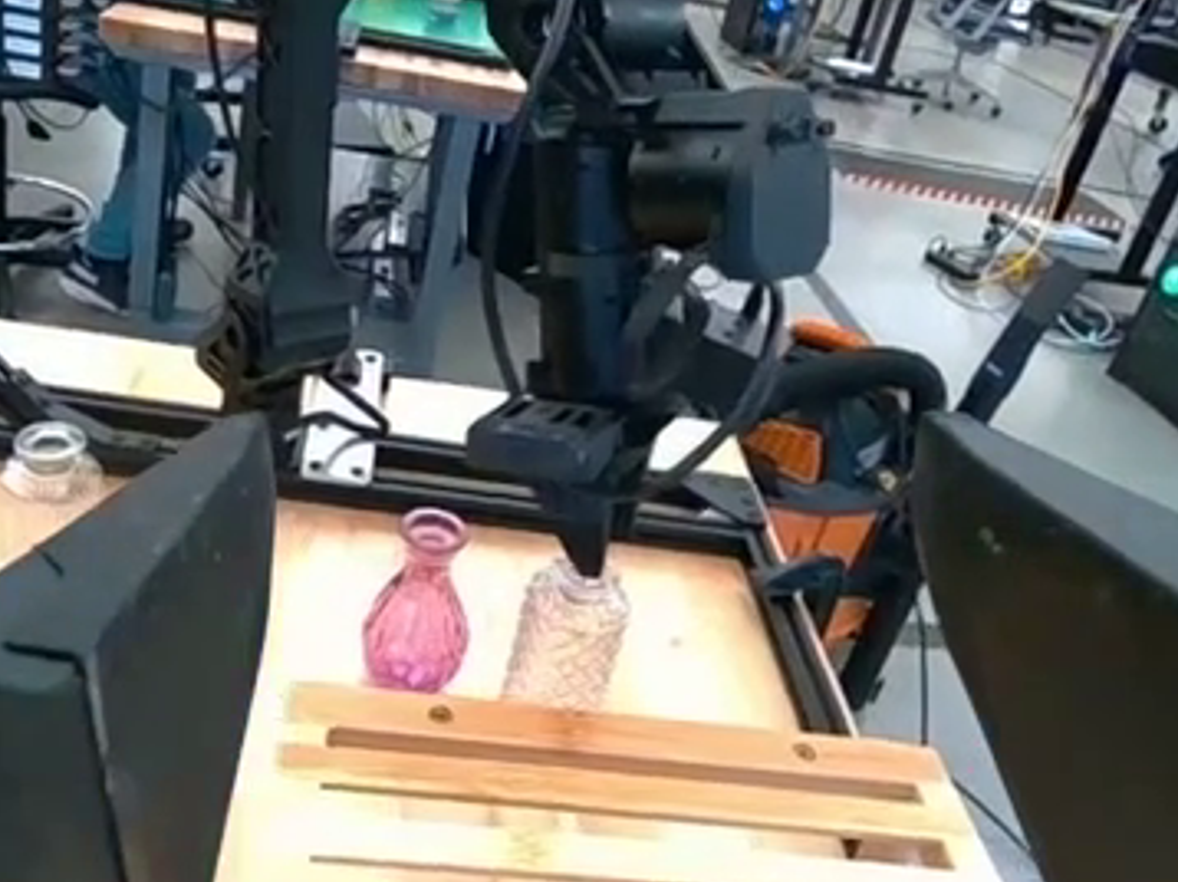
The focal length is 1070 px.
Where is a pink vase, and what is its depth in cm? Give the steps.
Location: (416, 636)
Edge pixels: (376, 600), (459, 600)
Size in the image = 459 - 376 = 83 px
True size ~ 4.7 cm
Depth = focal length * true size / size in the image = 1070 * 4.7 / 83 = 60.6 cm
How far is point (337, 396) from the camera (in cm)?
82.9
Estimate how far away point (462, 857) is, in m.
0.340
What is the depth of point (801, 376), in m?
1.611
